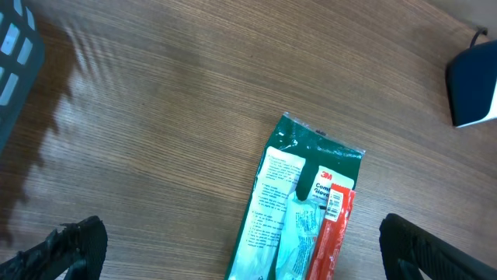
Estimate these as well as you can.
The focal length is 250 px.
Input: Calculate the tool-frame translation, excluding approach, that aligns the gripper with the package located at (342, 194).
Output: 0.120 m to the right, then 0.132 m down
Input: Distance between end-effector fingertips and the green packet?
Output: approximately 0.232 m
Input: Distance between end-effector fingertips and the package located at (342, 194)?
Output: approximately 0.260 m
